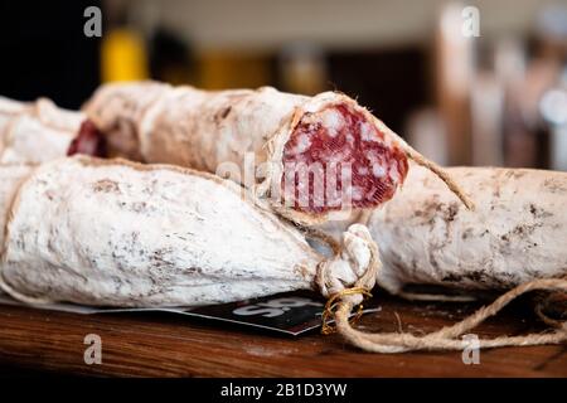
The string knot at salami end at (349,275) length? Use centimeters. A rough figure will do.
Answer: I make the string knot at salami end at (349,275) about 5 cm.
I'm curious how wide the cured meat at (263,144) is. Use centimeters. A rough figure will do.
Answer: About 4 cm across.
Report the depth value at the sliced salami end at (340,163). Use centimeters. A rough figure will do.
Answer: The sliced salami end at (340,163) sits about 57 cm away.
